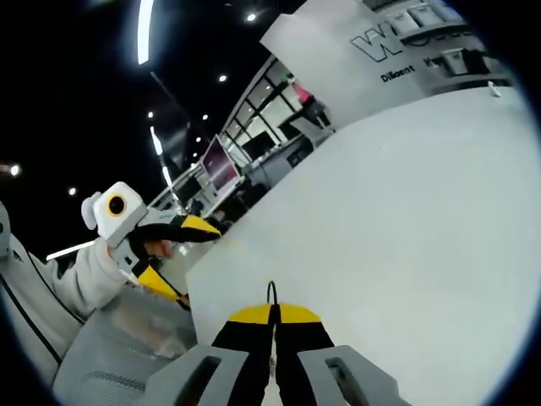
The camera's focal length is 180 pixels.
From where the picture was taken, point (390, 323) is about 11 centimeters away.
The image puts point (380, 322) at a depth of 12 centimeters.
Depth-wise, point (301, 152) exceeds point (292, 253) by 182 centimeters.
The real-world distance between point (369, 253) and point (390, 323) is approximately 10 centimeters.
